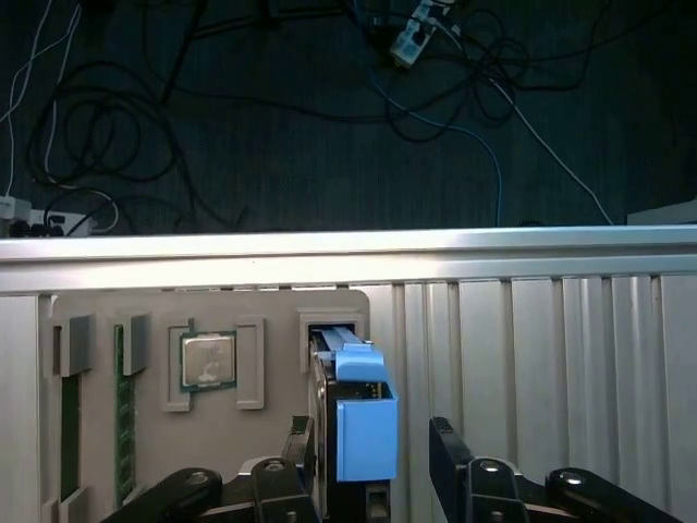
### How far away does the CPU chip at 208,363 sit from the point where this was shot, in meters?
approx. 0.276 meters

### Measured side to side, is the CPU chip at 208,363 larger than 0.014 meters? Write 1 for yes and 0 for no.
1

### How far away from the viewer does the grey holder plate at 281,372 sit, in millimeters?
approx. 288 millimeters

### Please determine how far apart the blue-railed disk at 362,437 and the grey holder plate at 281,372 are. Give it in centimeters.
approx. 15.6 centimeters

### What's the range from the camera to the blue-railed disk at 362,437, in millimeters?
approx. 141 millimeters

